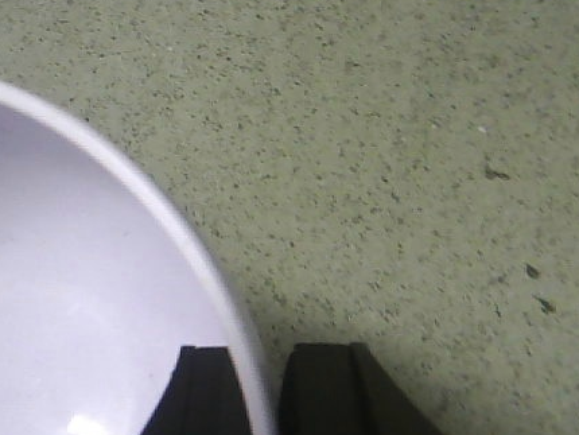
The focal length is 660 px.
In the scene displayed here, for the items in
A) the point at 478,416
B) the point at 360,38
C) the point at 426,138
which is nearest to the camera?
the point at 478,416

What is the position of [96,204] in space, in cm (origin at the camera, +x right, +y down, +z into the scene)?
(-3.8, -0.3, 13.1)

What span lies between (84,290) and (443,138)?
0.822ft

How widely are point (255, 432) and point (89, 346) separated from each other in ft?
0.24

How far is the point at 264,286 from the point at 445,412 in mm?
100

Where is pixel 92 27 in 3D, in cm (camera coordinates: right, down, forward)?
(-11.9, -11.5, 40.1)

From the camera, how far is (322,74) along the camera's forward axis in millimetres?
377

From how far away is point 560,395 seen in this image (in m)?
0.30

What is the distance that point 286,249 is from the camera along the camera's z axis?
333 millimetres

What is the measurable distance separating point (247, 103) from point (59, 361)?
0.24m

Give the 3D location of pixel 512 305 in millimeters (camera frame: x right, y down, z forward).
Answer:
(104, 41, 315)

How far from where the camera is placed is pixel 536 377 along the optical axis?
0.30 meters

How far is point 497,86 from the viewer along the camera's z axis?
36.7 centimetres

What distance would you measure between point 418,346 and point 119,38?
24.8 centimetres

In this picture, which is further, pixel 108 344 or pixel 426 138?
pixel 426 138

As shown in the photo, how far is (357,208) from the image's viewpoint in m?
0.34

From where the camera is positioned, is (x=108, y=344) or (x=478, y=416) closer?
(x=108, y=344)

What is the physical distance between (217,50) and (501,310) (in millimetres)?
213

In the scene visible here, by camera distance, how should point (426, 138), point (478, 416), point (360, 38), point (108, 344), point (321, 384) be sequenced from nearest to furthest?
point (321, 384)
point (108, 344)
point (478, 416)
point (426, 138)
point (360, 38)

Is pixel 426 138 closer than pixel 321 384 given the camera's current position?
No

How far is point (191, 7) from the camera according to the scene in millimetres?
404

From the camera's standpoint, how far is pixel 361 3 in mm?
397

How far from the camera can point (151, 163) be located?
0.36m
